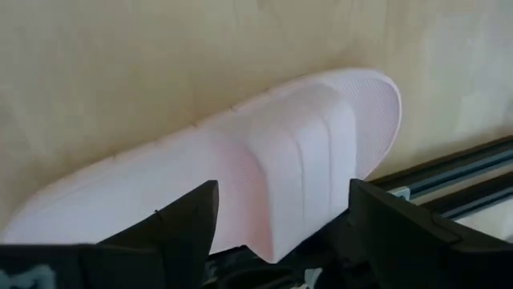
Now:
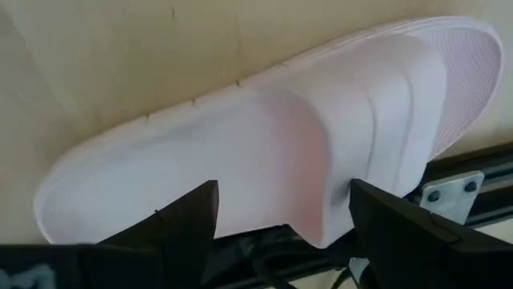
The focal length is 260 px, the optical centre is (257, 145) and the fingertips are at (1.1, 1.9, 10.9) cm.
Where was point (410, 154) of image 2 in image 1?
[337, 181]
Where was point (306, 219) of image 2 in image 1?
[259, 239]
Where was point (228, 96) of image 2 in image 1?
[185, 136]
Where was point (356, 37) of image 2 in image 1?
[287, 86]
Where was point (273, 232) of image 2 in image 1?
[234, 253]
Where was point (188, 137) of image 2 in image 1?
[151, 172]
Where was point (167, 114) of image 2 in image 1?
[132, 153]
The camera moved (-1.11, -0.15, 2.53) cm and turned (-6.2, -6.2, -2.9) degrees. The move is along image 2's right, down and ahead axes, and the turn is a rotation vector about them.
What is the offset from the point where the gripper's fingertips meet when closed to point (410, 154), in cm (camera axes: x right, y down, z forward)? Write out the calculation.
In image 1: (337, 181)
Lens distortion: small
Without the rotation = (337, 181) rotated by (6.2, 6.2, 2.9) degrees = (367, 158)
Shift in x = 367 − 410 = -43 px
Pixels from centre = 367 − 257 = 110 px
Depth = (focal length × move right − pixels from centre × move ahead) / shift = (260 × (-1.11) − 110 × 2.53) / (-43) = (-288.6 − 278.3) / (-43) = -566.9 / (-43) = 13.2 cm
Right of the camera = (x − centre x) × depth / focal length = (410 − 257) × 13.2 / 260 = 7.8 cm
Down from the camera = (y − centre y) × depth / focal length = (154 − 145) × 13.2 / 260 = 0.5 cm
Offset = (right, down, depth) − fingertips = (7.8, 0.5, 13.2) − (1.1, 1.9, 10.9) = (6.7, -1.4, 2.3) cm
Between the fingers? no
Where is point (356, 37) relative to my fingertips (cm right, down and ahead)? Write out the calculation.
In image 1: (287, 86)
Lens distortion: small
Without the rotation = (287, 86) rotated by (6.2, 6.2, 2.9) degrees = (321, 56)
Shift in x = 321 − 356 = -35 px
Pixels from centre = 321 − 257 = 64 px
Depth = (focal length × move right − pixels from centre × move ahead) / shift = (260 × (-1.11) − 64 × 2.53) / (-35) = (-288.6 − 161.92) / (-35) = -450.52 / (-35) = 12.9 cm
Right of the camera = (x − centre x) × depth / focal length = (356 − 257) × 12.9 / 260 = 4.9 cm
Down from the camera = (y − centre y) × depth / focal length = (37 − 145) × 12.9 / 260 = -5.4 cm
Offset = (right, down, depth) − fingertips = (4.9, -5.4, 12.9) − (1.1, 1.9, 10.9) = (3.8, -7.3, 2.0) cm
Between the fingers? no
